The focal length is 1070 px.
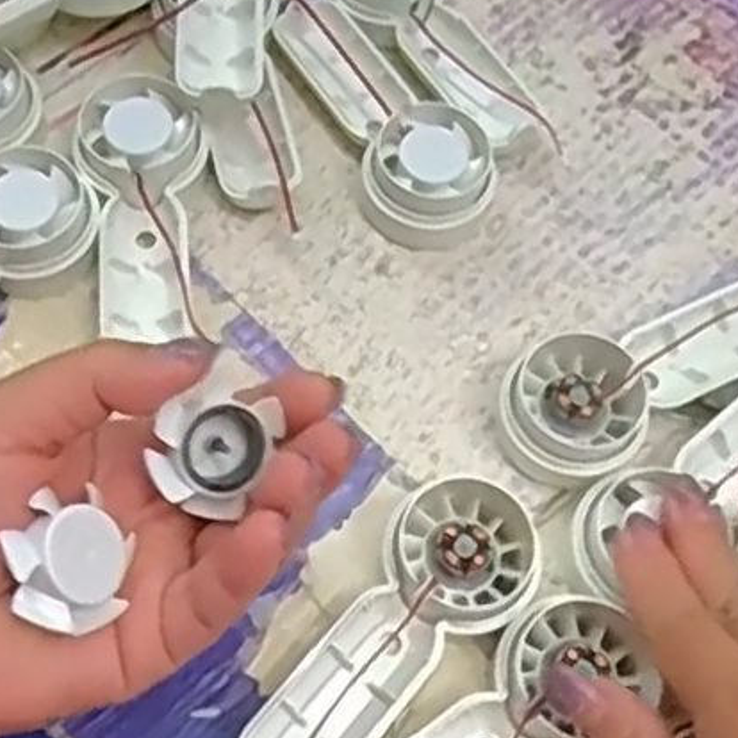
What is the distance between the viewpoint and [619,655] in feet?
1.063

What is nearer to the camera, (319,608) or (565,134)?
(319,608)

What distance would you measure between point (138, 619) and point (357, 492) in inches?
4.07

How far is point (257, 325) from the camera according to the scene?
1.228 feet

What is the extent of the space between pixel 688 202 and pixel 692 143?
0.028 metres

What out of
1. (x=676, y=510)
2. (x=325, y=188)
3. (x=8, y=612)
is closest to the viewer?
(x=8, y=612)

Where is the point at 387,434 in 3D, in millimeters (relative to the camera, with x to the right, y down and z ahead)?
(6, 22, 361)

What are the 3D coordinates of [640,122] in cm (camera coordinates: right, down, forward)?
(10.6, -9.7, 42.5)

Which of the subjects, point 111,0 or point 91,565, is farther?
point 111,0

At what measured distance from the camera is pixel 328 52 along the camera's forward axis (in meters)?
0.419

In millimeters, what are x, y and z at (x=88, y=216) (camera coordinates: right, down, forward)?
(-95, -52, 360)

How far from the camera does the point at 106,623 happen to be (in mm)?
263

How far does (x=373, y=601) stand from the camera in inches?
12.79

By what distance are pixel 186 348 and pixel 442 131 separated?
159mm

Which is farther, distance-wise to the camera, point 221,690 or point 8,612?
point 221,690

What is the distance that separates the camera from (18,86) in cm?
37.5

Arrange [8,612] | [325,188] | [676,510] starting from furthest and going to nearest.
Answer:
[325,188]
[676,510]
[8,612]

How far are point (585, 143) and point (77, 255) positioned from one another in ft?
0.649

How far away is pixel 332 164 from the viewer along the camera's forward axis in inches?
15.88

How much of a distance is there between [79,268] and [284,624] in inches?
5.57

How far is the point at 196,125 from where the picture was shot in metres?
0.383

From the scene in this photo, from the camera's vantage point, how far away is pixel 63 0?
382mm

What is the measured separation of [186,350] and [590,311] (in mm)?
173
